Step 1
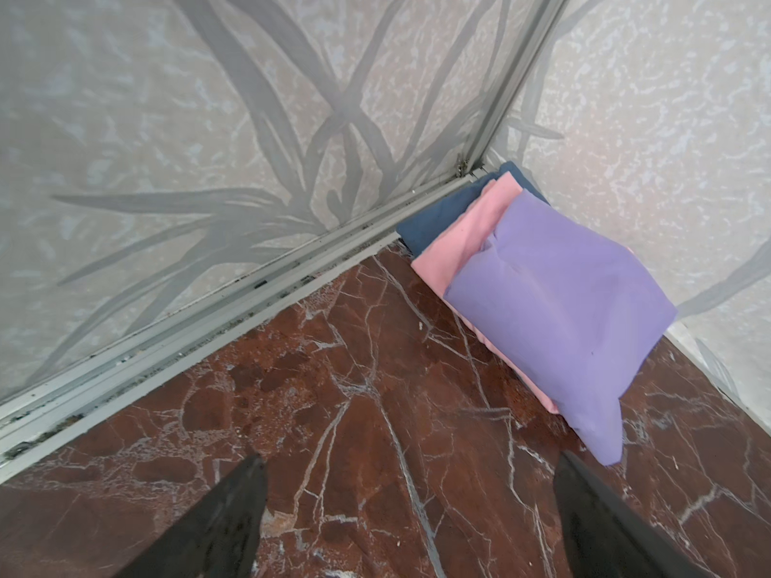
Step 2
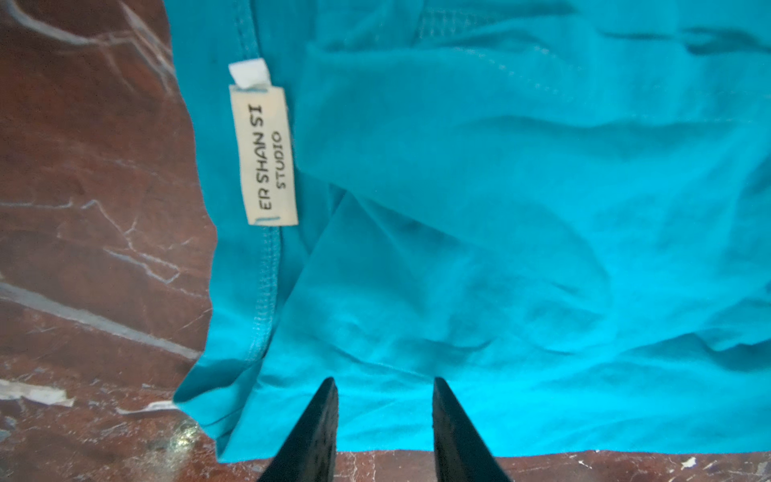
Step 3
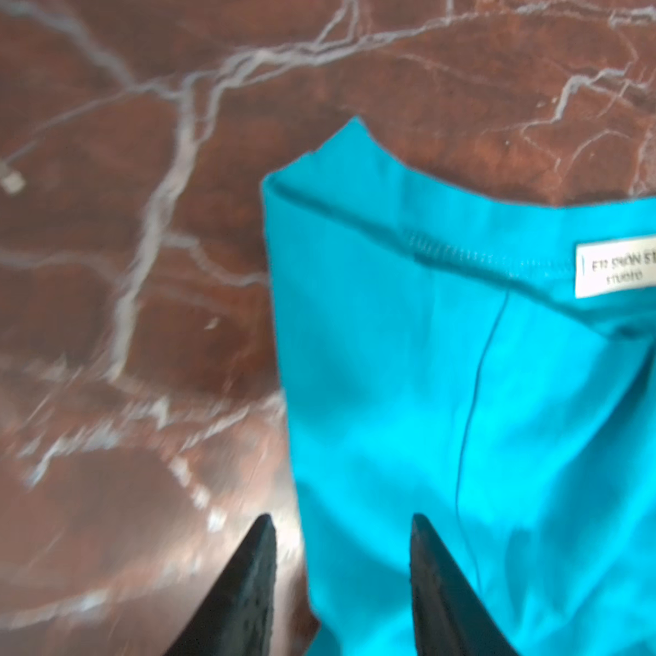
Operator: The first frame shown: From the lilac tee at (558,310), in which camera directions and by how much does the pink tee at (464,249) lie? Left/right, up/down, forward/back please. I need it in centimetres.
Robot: Left 8.3 centimetres, up 5.8 centimetres and forward 3.6 centimetres
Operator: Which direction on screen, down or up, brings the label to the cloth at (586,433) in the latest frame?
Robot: Down
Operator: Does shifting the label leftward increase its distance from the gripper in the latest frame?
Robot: No
